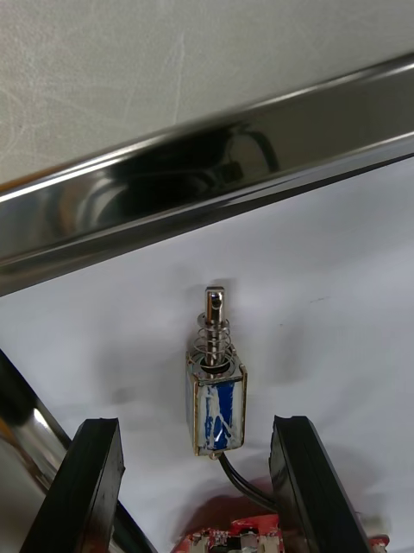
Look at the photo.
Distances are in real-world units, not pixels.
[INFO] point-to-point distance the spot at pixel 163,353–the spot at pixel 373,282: 0.066m
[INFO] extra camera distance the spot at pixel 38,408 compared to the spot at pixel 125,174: 0.028m
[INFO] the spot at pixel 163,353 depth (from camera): 0.104m
